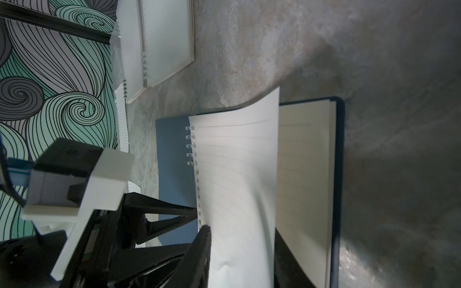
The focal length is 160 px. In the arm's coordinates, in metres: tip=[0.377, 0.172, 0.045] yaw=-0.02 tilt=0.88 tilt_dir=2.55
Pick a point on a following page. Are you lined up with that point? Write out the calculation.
Following page: pixel (301, 174)
Going straight down, the gripper lands at: (275, 210)
Offset right in the image ≈ 0.021 m
Offset up in the image ≈ 0.029 m
Image right, in the arm's axes = (cos(yaw), sin(yaw)) = (cos(-0.02), sin(-0.02)) = (1.000, -0.020)
Image up, in the arm's axes = (-sin(yaw), cos(yaw)) = (0.020, 1.000)
Move = offset right * image right + offset up * image up = 0.021 * (1.000, -0.020) + 0.029 * (0.020, 1.000) = (0.022, 0.029) m
New position = tip + move = (0.377, 0.172) + (0.022, 0.029) = (0.399, 0.201) m
Distance to move = sqrt(0.022^2 + 0.029^2) = 0.036 m
Lined up (within 0.02 m)? 0.036 >= 0.02, so no
